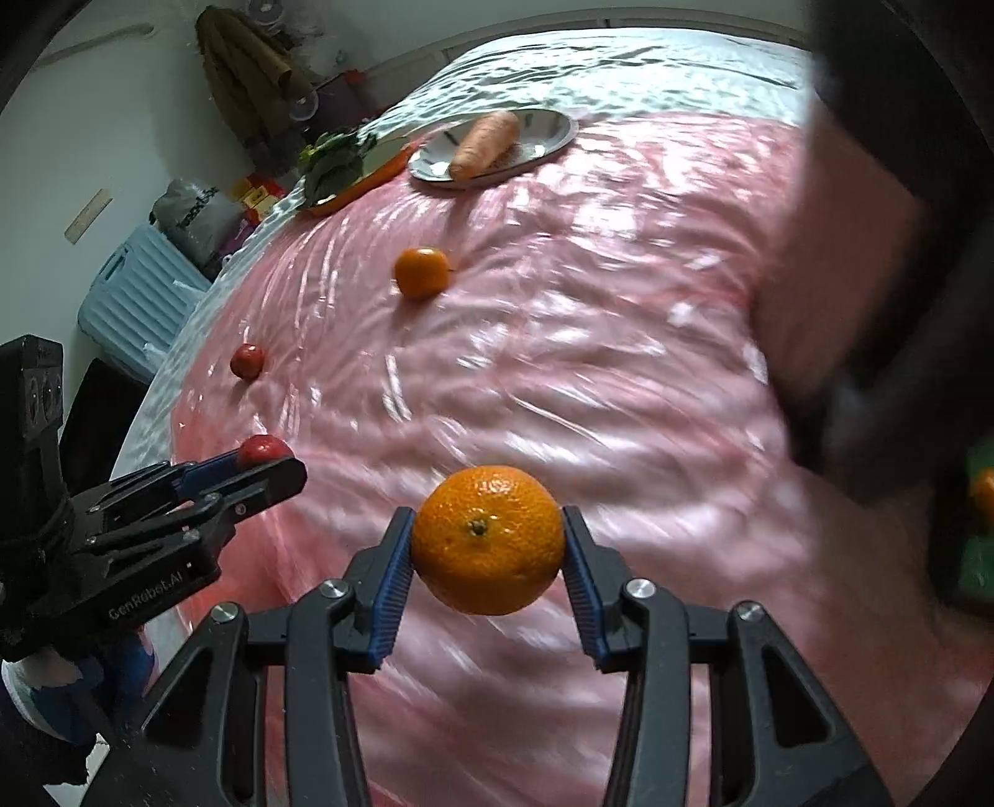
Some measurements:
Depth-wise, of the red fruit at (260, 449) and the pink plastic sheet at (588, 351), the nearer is the red fruit.
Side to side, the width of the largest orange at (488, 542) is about 4.3cm.
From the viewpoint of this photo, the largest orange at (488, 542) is 9.5cm away.
